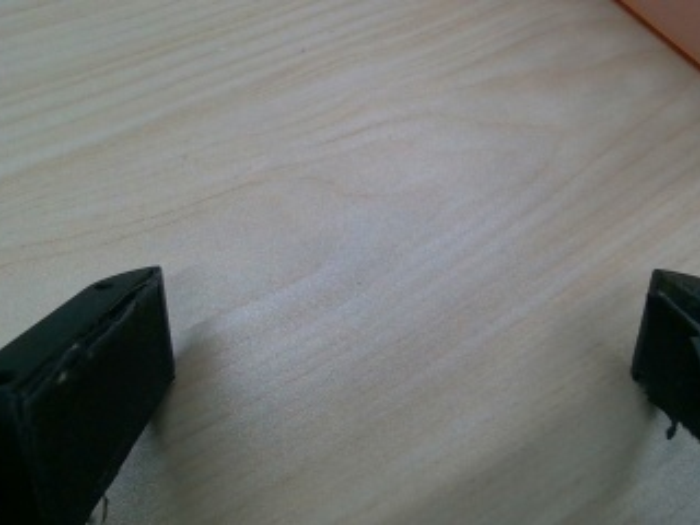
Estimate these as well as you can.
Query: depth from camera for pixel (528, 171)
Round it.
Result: Looks like 13 cm.
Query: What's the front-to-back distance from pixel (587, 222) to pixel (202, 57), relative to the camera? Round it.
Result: Roughly 2 cm farther from the camera.
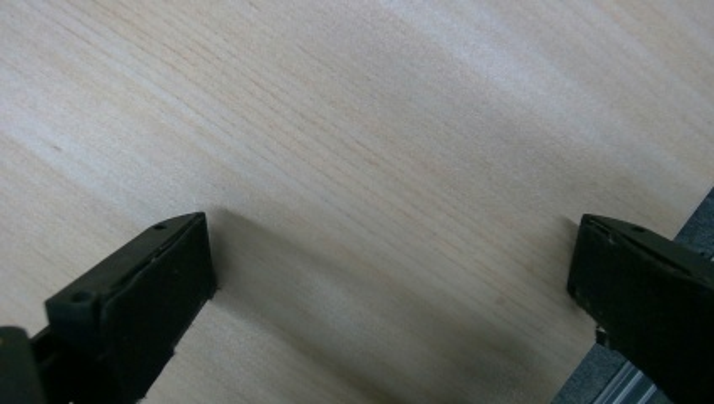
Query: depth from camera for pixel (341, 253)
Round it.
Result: Looks like 10 cm.
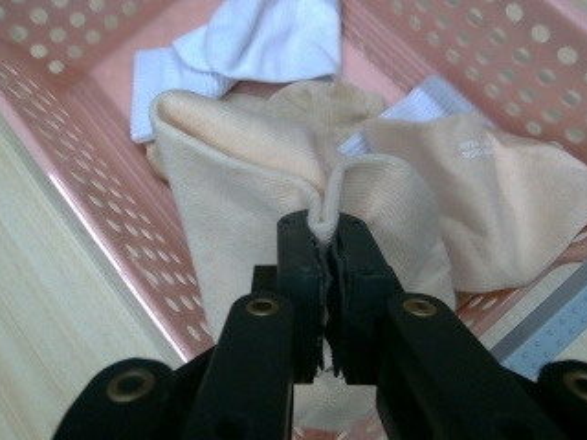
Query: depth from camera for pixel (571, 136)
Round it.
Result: Looks like 20 cm.
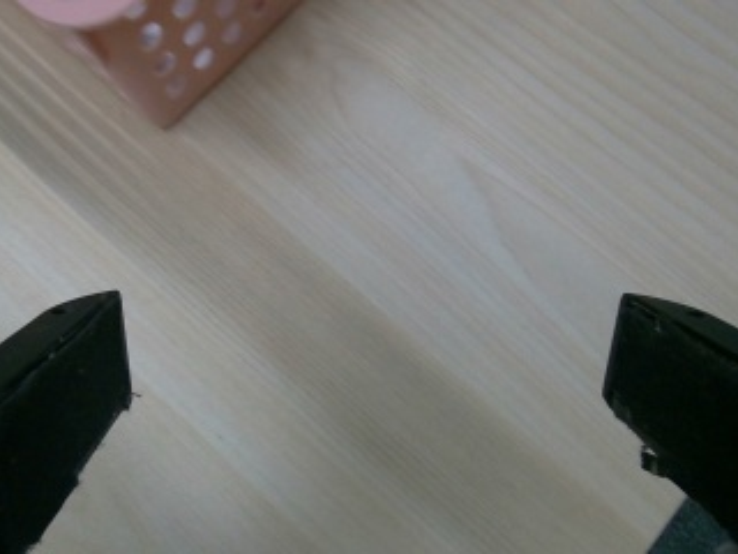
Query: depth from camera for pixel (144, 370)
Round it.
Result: Looks like 18 cm.
